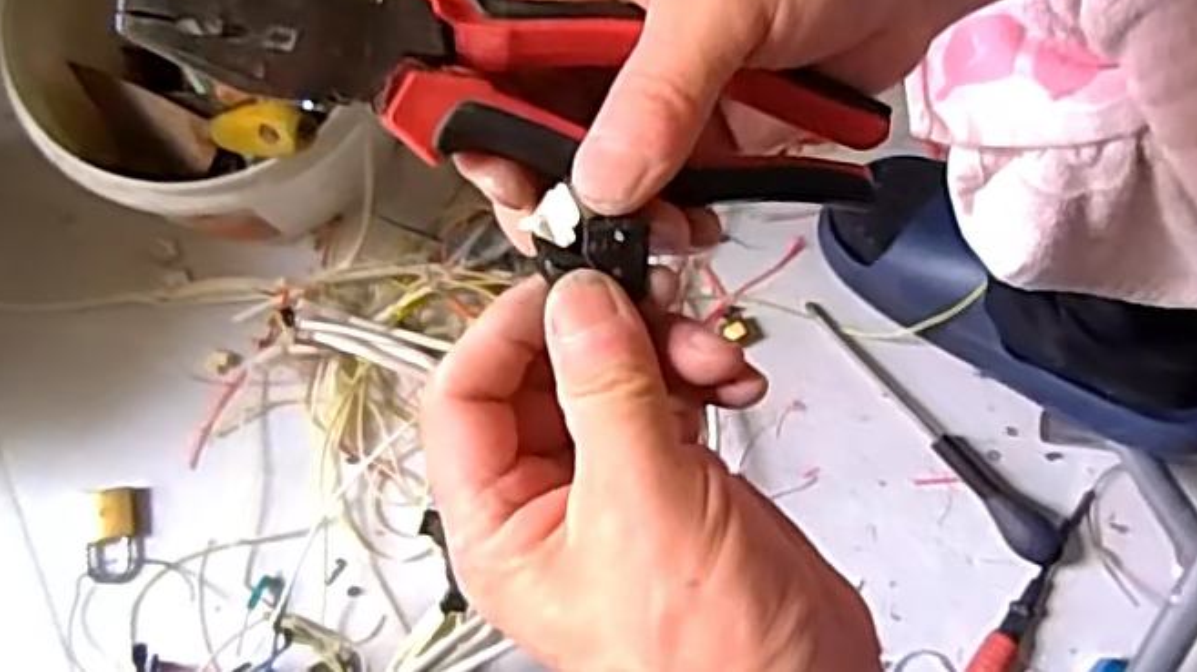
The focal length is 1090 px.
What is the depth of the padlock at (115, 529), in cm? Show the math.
Edges: (124, 486), (113, 584)
Real size: about 6.3 cm
Size in the image = sqrt((124 - 113)^2 + (584 - 486)^2) = 99 px
Depth = focal length * real size / size in the image = 1090 * 6.3 / 99 = 69.4 cm
